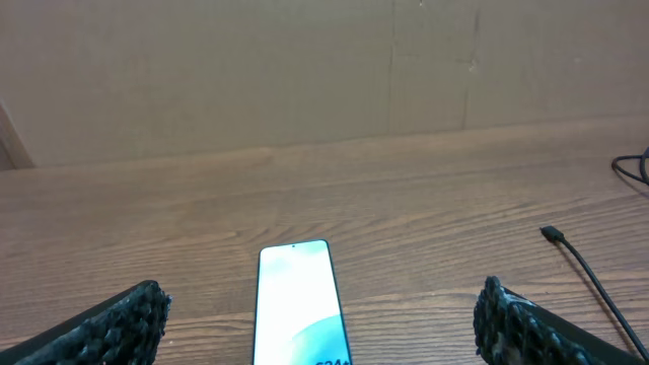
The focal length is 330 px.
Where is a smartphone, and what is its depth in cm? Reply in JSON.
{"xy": [300, 335], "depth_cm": 26.6}
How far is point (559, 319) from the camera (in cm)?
7.2
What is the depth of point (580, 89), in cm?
61.8
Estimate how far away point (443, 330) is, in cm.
27.1
